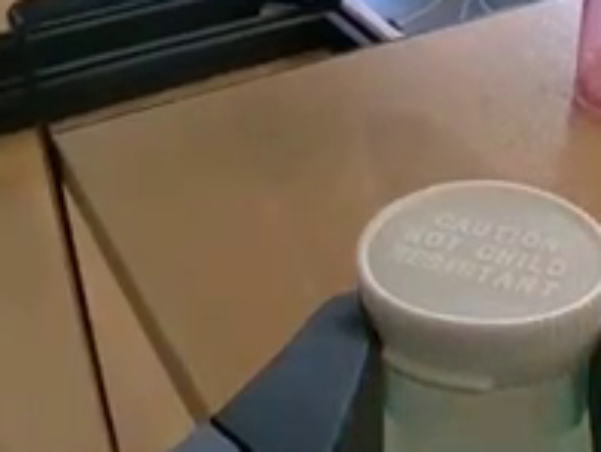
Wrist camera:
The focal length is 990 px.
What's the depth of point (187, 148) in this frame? 9.1 inches
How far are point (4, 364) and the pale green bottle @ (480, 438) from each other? 12.4 inches
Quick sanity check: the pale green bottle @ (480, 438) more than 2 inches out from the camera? Yes
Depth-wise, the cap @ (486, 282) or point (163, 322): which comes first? The cap @ (486, 282)
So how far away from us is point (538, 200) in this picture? 4.3 inches
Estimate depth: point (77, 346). 15.5 inches
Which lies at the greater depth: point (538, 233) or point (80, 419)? Point (80, 419)
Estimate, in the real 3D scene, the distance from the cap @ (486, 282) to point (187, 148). 5.6 inches
